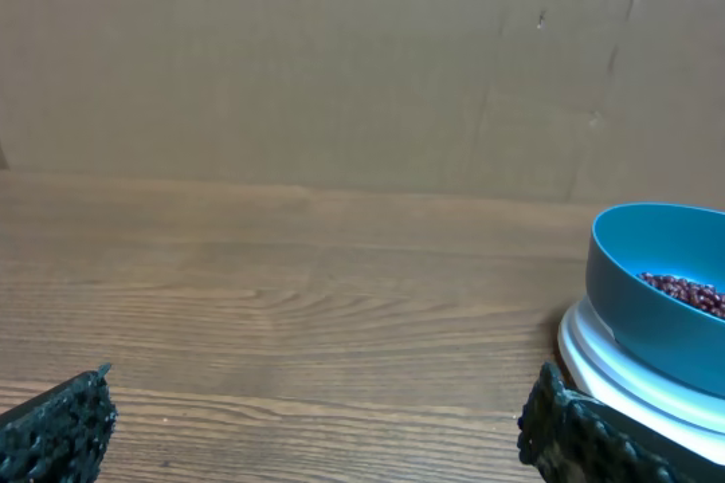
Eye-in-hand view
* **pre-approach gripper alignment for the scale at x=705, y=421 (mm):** 228 to the right, 139 down
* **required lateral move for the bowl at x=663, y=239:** right
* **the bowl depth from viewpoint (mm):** 359
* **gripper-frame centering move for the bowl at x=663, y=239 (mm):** 280 to the right, 83 down
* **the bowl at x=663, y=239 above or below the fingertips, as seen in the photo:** above
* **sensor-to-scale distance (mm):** 259
